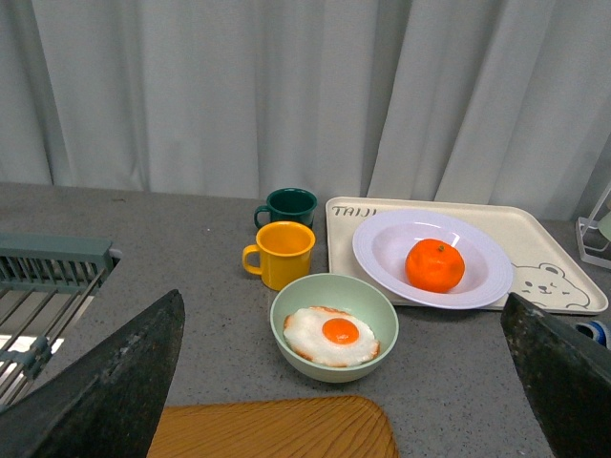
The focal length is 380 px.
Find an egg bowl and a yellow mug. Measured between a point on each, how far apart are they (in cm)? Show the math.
Egg bowl: pixel (345, 293), depth ≈ 46.2 cm
Yellow mug: pixel (284, 242), depth ≈ 53.1 cm
Difference in the image plane ≈ 9.7 cm
Depth difference = 53.1 - 46.2 = 6.9 cm
Distance = √(difference in the image plane² + depth difference²) = √(9.7² + 6.9²) = 11.9 cm
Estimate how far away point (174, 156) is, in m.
0.689
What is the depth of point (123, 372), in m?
0.071
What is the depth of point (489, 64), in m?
0.564
